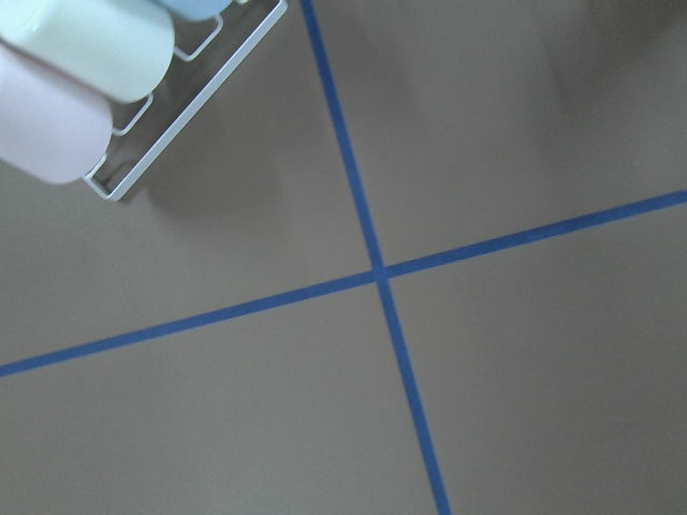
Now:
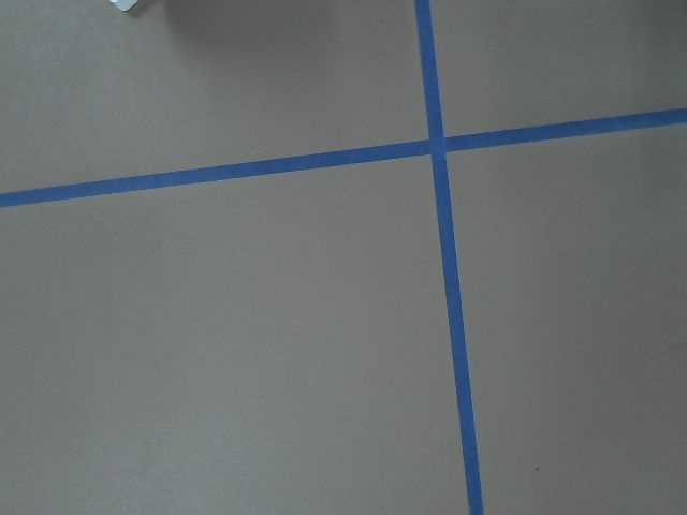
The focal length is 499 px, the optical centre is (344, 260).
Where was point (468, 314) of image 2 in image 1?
[429, 416]
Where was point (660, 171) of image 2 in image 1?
[576, 270]
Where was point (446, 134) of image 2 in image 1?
[385, 264]
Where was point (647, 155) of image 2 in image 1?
[562, 258]
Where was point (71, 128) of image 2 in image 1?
[85, 297]
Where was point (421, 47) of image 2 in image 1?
[354, 195]
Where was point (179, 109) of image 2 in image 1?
[168, 272]
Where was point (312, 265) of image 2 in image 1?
[290, 388]
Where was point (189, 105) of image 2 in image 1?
[175, 267]
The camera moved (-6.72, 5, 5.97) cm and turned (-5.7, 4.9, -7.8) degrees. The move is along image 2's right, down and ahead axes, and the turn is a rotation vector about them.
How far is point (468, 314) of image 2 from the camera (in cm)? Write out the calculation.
Same point in image 1: (429, 416)
Lens distortion: small
Without the rotation = (429, 416) rotated by (5.7, -4.9, 7.8) degrees = (366, 369)
Disparity in x = 366 - 468 = -102 px
Pixels from centre = 366 - 344 = 22 px
Depth = (focal length × move right - pixels from centre × move ahead) / disparity = (499 × (-6.72) - 22 × 5.97) / (-102) = (-3353.28 - 131.34) / (-102) = -3484.62 / (-102) = 34.2 cm
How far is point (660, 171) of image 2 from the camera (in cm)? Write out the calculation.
Same point in image 1: (576, 270)
Lens distortion: small
Without the rotation = (576, 270) rotated by (5.7, -4.9, 7.8) degrees = (526, 248)
Disparity in x = 526 - 660 = -134 px
Pixels from centre = 526 - 344 = 182 px
Depth = (focal length × move right - pixels from centre × move ahead) / disparity = (499 × (-6.72) - 182 × 5.97) / (-134) = (-3353.28 - 1086.54) / (-134) = -4439.82 / (-134) = 33.1 cm
